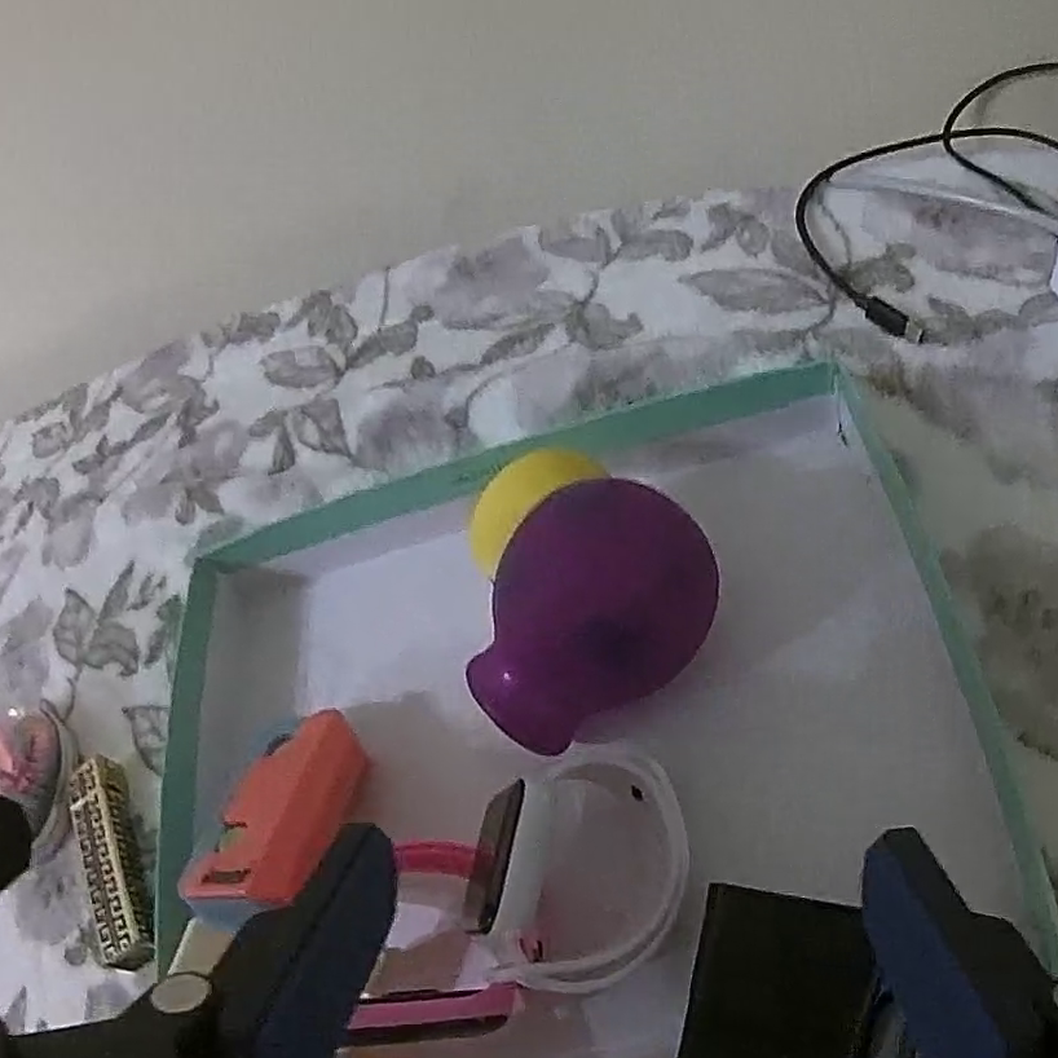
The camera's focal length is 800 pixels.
Turn this photo 90° to the right: does the purple vase end up below or above the gold patterned bar? -> below
In a re-render with exponential distance fog, which would show stronger contrast, the black plug adapter or the gold patterned bar? -> the black plug adapter
If I drag the gold patterned bar straight away from the white watch, which way does it move in the image, right or left? -> left
When the wrist drifts left in the image from above the black plug adapter, is it going toward or away from the purple vase? -> toward
Drawing a vertical line through the black plug adapter, how many of the white watch and the black plug adapter lie strictly to its left in the picture: none or one? -> one
If your eyes travel down the frame, which of the purple vase or the black plug adapter is the final one they meet? -> the black plug adapter
